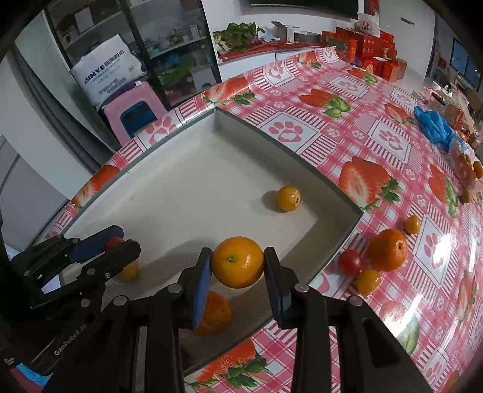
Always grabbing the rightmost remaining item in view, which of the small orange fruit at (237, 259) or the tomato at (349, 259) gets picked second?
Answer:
The small orange fruit.
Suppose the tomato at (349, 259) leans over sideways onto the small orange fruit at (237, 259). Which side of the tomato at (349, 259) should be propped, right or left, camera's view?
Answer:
Left.
